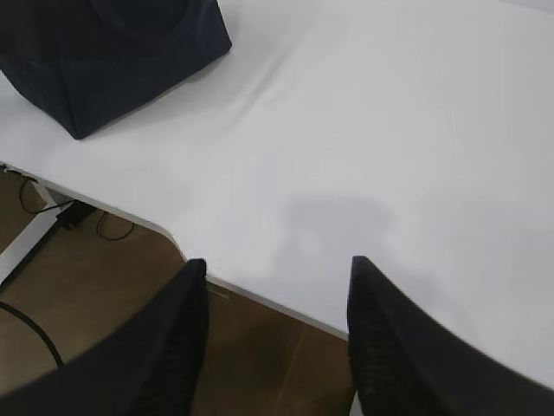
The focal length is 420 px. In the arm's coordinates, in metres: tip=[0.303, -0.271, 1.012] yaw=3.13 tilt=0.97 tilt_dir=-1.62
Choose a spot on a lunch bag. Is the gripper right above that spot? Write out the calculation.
Lunch bag: at (104, 51)
Spot straight below the gripper: (253, 383)
Offset right in the image: about -0.141 m
Offset up in the image: about 0.273 m
Image right, in the arm's axes = (cos(yaw), sin(yaw)) = (cos(3.13), sin(3.13)) = (-1.000, 0.012)
Image up, in the arm's axes = (-sin(yaw), cos(yaw)) = (-0.012, -1.000)
Move = offset right * image right + offset up * image up = -0.141 * (-1.000, 0.012) + 0.273 * (-0.012, -1.000) = (0.138, -0.275) m
Target = tip + move = (0.303, -0.271) + (0.138, -0.275) = (0.441, -0.546) m
Distance to move = sqrt(0.138^2 + (-0.275)^2) = 0.308 m
Lined up (within 0.02 m)? 0.308 >= 0.02, so no
